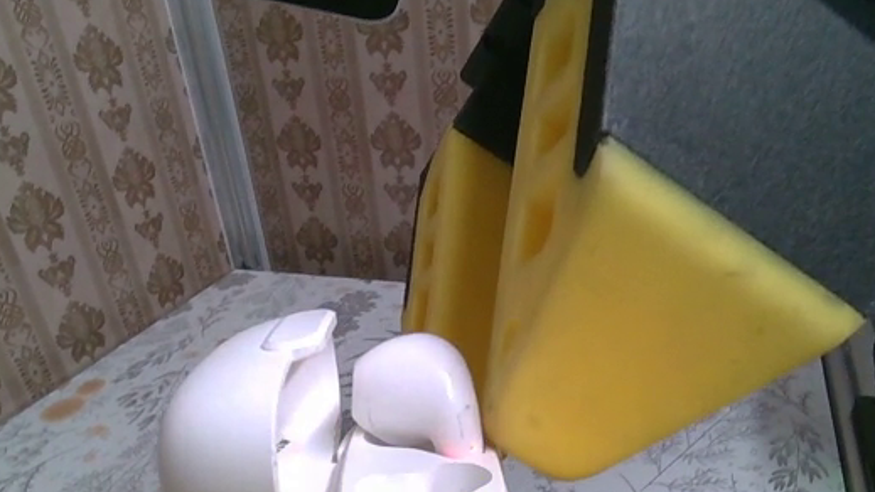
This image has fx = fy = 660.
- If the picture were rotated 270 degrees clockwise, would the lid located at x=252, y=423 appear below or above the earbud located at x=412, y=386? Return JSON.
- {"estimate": "below"}
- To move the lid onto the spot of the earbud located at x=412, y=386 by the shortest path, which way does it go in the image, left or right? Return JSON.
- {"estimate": "right"}
